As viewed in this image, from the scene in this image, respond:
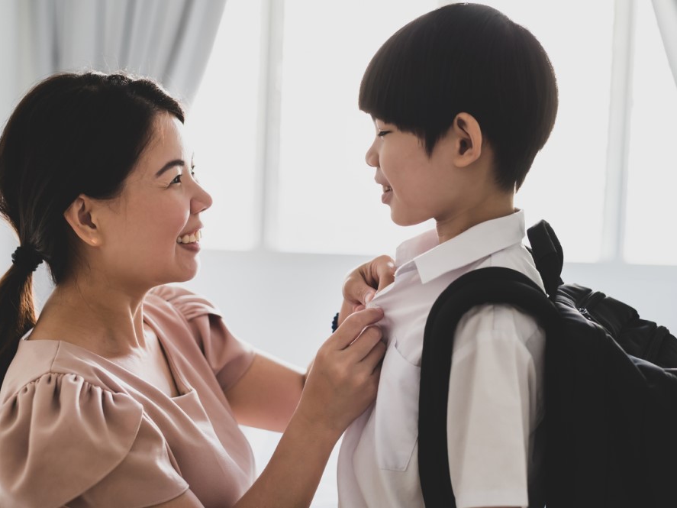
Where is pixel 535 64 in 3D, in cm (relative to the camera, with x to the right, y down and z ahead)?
(27, -26, 85)

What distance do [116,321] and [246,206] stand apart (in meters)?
3.00

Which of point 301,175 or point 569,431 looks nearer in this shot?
point 569,431

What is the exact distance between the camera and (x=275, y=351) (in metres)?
4.06

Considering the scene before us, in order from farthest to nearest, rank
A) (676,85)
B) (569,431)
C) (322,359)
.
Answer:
1. (676,85)
2. (322,359)
3. (569,431)

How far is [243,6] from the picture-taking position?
403 cm

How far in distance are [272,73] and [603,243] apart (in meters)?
2.34

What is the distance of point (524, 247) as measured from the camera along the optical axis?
2.99 ft

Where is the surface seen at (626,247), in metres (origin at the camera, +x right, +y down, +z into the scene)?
(1.81, -0.04, 3.94)

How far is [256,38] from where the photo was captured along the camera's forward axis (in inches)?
159

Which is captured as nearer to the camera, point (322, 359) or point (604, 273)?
point (322, 359)

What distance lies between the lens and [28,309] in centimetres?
118

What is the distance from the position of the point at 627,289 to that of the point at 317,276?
6.37 feet

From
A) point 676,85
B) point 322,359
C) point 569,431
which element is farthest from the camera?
point 676,85

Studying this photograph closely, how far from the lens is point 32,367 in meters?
0.98

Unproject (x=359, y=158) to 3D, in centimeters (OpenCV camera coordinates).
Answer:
(14, -62, 404)

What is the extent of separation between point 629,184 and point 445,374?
365 centimetres

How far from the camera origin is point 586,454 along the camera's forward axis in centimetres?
67

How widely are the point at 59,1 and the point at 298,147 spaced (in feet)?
5.27

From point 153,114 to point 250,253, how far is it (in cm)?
292

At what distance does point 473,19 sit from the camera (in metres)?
0.85

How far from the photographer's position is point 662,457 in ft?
2.16
